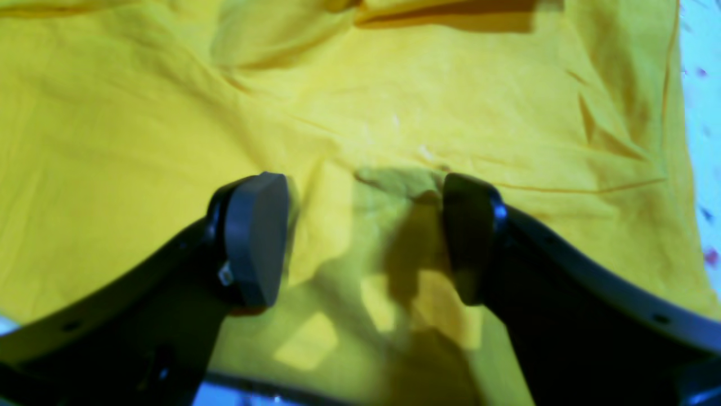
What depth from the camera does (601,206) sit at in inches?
5.17

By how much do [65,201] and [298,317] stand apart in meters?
0.12

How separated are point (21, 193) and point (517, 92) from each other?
0.23m

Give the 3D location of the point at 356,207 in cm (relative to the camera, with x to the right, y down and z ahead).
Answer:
(-0.2, 0.1, 11.7)

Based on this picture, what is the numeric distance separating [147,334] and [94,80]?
12.0 centimetres

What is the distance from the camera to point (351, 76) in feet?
0.50

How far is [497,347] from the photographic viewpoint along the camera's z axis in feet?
0.43

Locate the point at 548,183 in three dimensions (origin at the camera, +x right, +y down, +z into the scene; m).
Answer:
(0.076, -0.008, 0.125)

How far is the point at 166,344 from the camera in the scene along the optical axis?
65mm

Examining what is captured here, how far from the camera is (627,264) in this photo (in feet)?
0.43

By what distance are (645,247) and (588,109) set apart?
0.07m

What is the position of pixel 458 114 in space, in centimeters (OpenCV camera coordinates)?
(4.8, -4.4, 15.3)

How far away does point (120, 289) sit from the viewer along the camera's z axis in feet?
0.20

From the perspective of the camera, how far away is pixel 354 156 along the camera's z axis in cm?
11.8

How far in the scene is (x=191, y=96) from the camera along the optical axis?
123 mm

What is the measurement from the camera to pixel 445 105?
0.504 feet

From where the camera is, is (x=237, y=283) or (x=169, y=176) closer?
(x=237, y=283)

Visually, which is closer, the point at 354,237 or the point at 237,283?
the point at 237,283

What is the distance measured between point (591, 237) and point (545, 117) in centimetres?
6.6

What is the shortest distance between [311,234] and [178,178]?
60 millimetres
